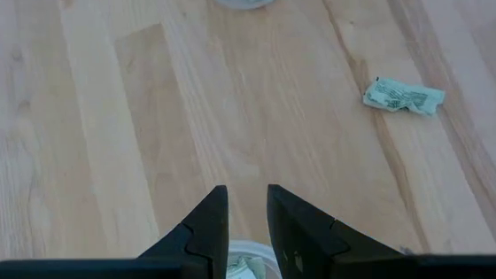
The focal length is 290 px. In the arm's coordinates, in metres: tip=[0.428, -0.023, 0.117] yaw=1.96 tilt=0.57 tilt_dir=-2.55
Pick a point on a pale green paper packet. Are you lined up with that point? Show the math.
Pale green paper packet: pixel (391, 96)
Spot straight below the gripper: (251, 198)
Offset right in the picture ≈ 0.108 m
Offset up in the picture ≈ 0.076 m
Picture right, in the arm's axes = (cos(yaw), sin(yaw)) = (cos(1.96), sin(1.96)) = (-0.379, 0.925)
Picture up, in the arm's axes = (-sin(yaw), cos(yaw)) = (-0.925, -0.379)
Move = offset right · picture right + offset up · picture up = 0.108 · (-0.379, 0.925) + 0.076 · (-0.925, -0.379) = (-0.111, 0.071) m
Goal = tip + move = (0.428, -0.023) + (-0.111, 0.071) = (0.317, 0.048) m
Length of the move = √((-0.111)² + 0.071²) = 0.132 m
Lined up (within 0.02 m)? 0.132 ≥ 0.02, so no
